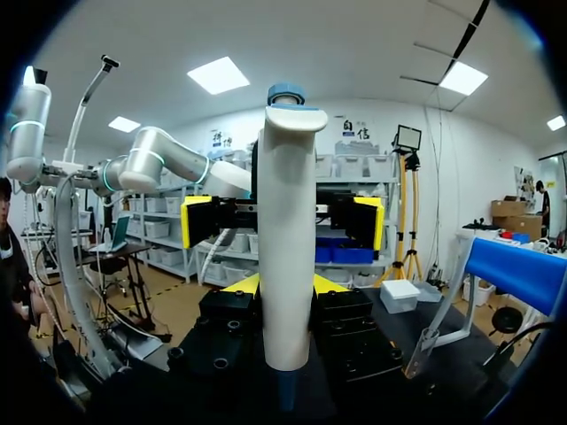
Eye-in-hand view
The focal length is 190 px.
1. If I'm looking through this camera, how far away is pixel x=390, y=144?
It's about 211.9 centimetres away.
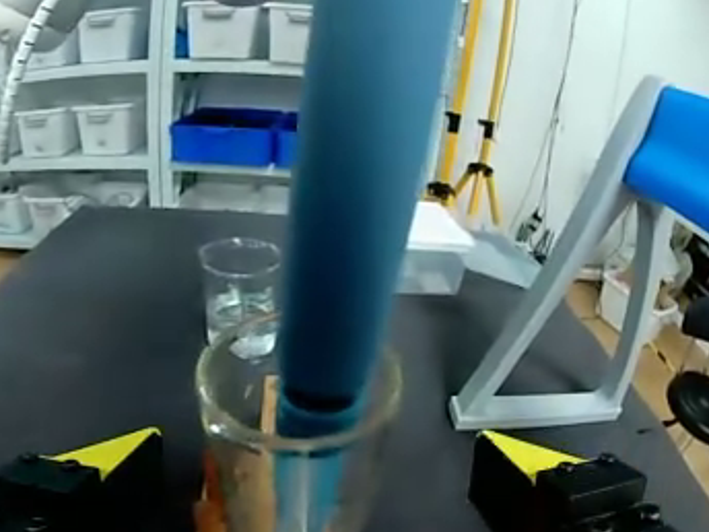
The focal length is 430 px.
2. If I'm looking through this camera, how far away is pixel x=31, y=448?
It's about 21.8 centimetres away.
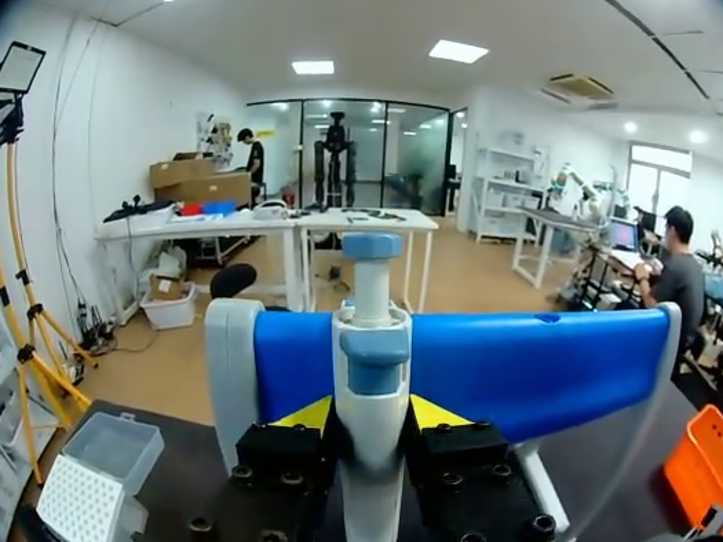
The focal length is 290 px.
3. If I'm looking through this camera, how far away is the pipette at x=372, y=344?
It's about 7.8 centimetres away.
